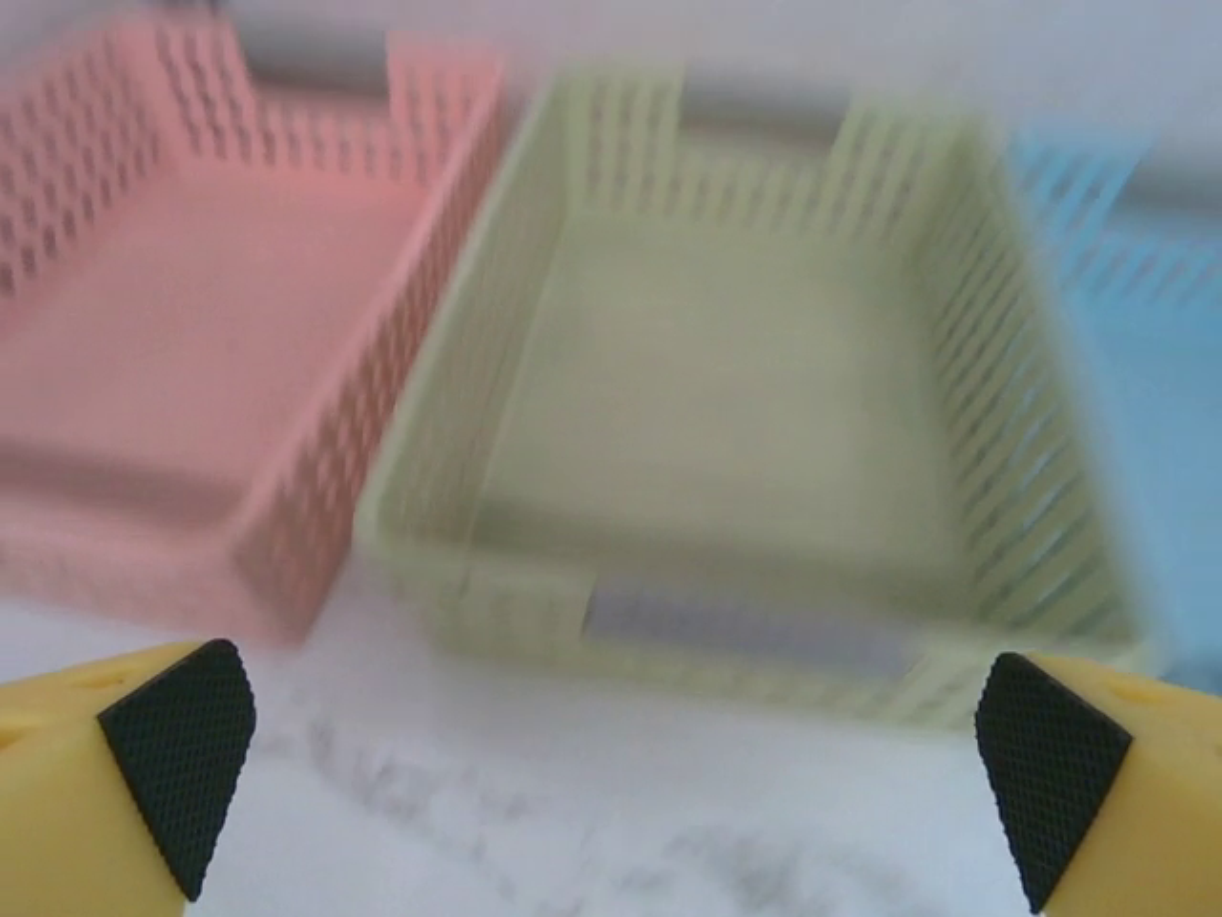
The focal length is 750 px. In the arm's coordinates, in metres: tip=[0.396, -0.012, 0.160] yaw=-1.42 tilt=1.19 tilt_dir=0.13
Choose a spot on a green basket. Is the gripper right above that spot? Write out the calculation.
Green basket: pixel (736, 438)
Spot straight below the gripper: (582, 896)
Gap right in the picture ≈ 0.060 m
Gap up in the picture ≈ 0.176 m
Picture right, in the arm's axes = (cos(yaw), sin(yaw)) = (cos(-1.42), sin(-1.42)) = (0.150, -0.989)
Picture up, in the arm's axes = (-sin(yaw), cos(yaw)) = (0.989, 0.150)
Move = gap right · picture right + gap up · picture up = 0.060 · (0.150, -0.989) + 0.176 · (0.989, 0.150) = (0.183, -0.033) m
Goal = tip + move = (0.396, -0.012) + (0.183, -0.033) = (0.579, -0.045) m
Distance to move = √(0.183² + (-0.033)²) = 0.186 m
Lined up (within 0.02 m)? 0.186 ≥ 0.02, so no
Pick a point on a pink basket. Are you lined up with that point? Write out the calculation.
Pink basket: pixel (226, 249)
Spot straight below the gripper: (582, 896)
Gap right in the picture ≈ -0.198 m
Gap up in the picture ≈ 0.287 m
Picture right, in the arm's axes = (cos(yaw), sin(yaw)) = (cos(-1.42), sin(-1.42)) = (0.150, -0.989)
Picture up, in the arm's axes = (-sin(yaw), cos(yaw)) = (0.989, 0.150)
Move = gap right · picture right + gap up · picture up = -0.198 · (0.150, -0.989) + 0.287 · (0.989, 0.150) = (0.254, 0.239) m
Goal = tip + move = (0.396, -0.012) + (0.254, 0.239) = (0.650, 0.227) m
Distance to move = √(0.254² + 0.239²) = 0.349 m
Lined up (within 0.02 m)? 0.349 ≥ 0.02, so no
